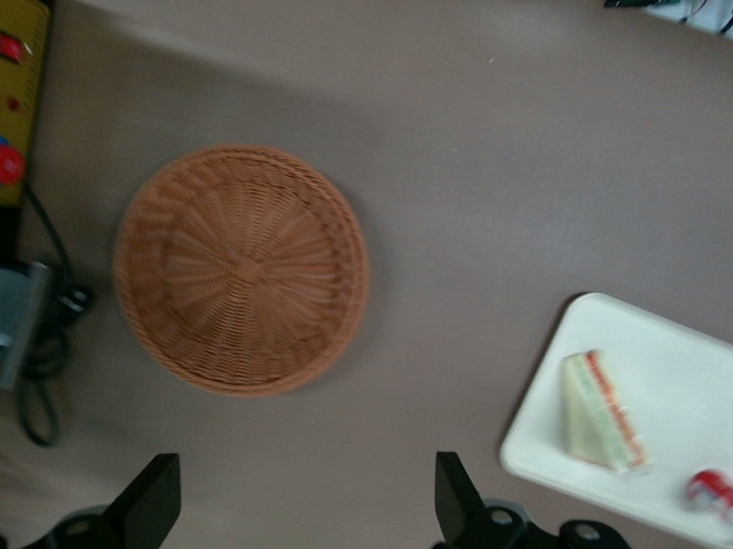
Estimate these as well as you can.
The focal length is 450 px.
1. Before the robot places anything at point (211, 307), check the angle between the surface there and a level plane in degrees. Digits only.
2
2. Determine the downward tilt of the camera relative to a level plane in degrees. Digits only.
83
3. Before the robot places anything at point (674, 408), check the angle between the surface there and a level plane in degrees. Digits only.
0
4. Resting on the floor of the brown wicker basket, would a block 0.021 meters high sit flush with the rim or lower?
Yes
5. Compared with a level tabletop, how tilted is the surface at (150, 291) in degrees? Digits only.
47
